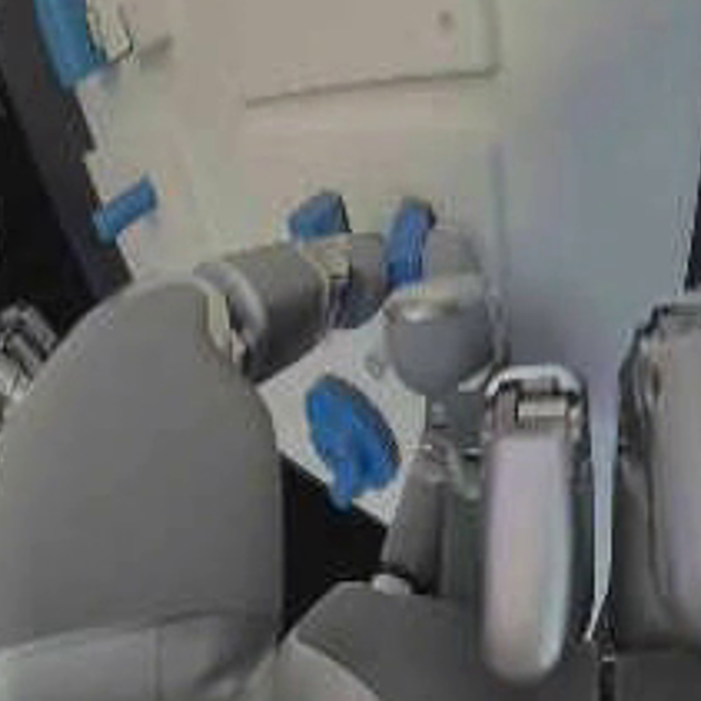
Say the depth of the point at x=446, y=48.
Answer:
10.8 centimeters
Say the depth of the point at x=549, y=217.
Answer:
12.0 centimeters
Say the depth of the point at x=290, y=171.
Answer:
17.3 centimeters
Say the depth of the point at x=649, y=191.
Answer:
9.9 centimeters
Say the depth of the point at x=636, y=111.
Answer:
9.2 centimeters
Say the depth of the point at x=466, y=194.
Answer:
13.1 centimeters
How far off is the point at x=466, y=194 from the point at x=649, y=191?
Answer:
5.3 centimeters
